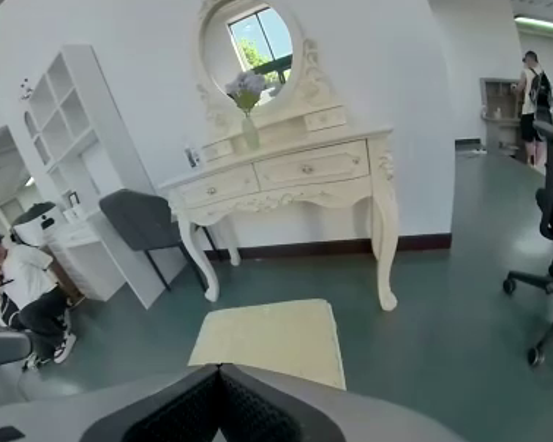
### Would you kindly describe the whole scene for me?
A cream dressing table with an oval mirror stands against a white wall in a room with a green floor. A dark chair and white shelving are to its left, and a pale, flat-topped seat is in front of it. One person is sitting at the far left, and another is standing in the background on the right.

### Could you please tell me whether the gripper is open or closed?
The gripper appears to be closed, with its dark jaws meeting in the middle.

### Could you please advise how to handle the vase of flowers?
Gently, keeping it upright.

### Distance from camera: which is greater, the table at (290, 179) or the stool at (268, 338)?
The table.

